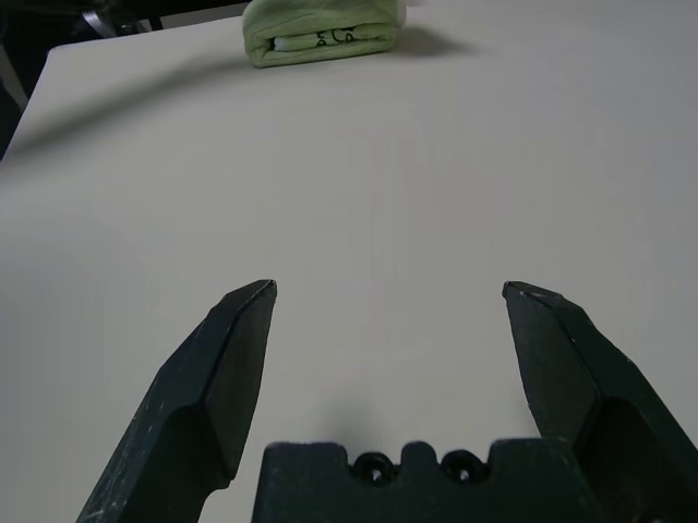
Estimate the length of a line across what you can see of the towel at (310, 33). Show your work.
Real size ~ 16.3 cm
Edge pixels: (243, 33), (395, 33)
Size in the image = 395 - 243 = 152 px
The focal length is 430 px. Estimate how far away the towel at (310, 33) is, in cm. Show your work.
Depth = focal length * real size / size in the image = 430 * 16.3 / 152 = 46.1 cm
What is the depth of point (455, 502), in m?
0.054
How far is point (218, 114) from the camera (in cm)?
37.2
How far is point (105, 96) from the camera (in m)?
0.422
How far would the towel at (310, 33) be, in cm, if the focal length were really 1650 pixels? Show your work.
Depth = focal length * real size / size in the image = 1650 * 16.3 / 152 = 176.9 cm
